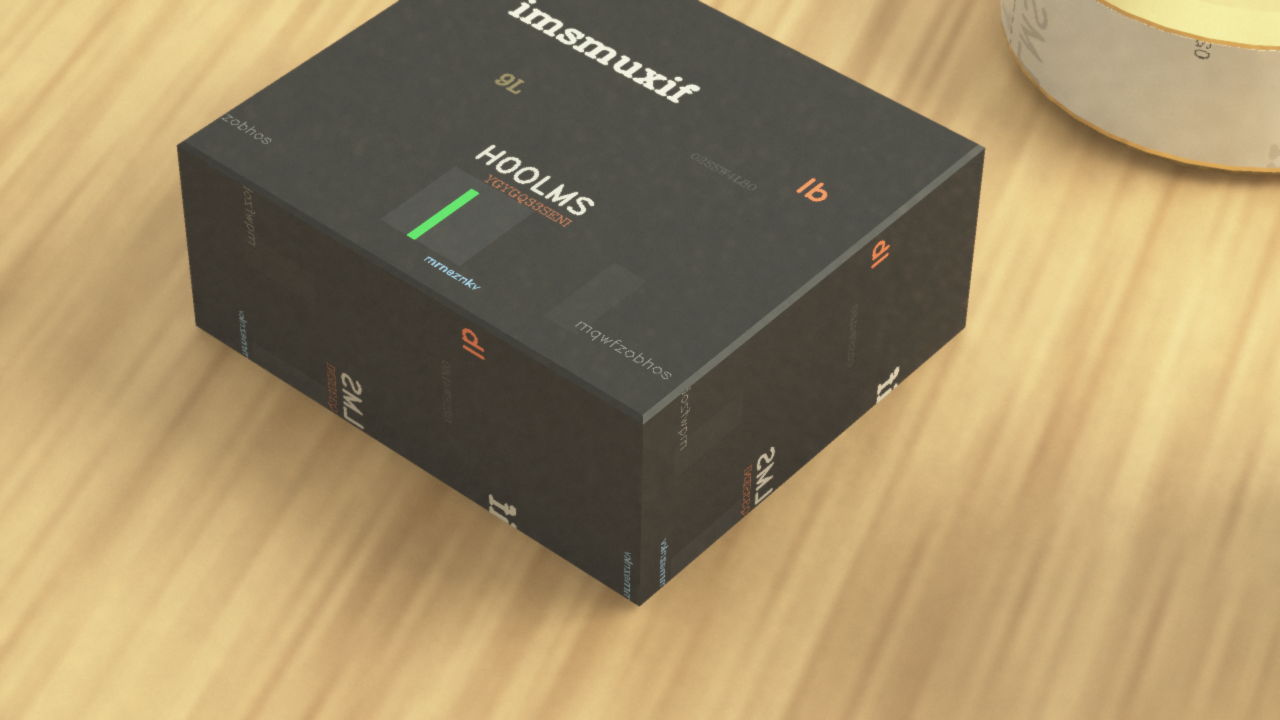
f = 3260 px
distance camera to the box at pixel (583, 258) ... 48.7 centimeters
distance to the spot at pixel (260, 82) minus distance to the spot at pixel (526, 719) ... 10.9 centimeters
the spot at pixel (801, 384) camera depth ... 49.6 centimeters
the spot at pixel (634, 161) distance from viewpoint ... 50.4 centimeters
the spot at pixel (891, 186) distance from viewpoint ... 50.0 centimeters
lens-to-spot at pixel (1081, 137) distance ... 57.3 centimeters
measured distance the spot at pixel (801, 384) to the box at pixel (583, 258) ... 3.9 centimeters
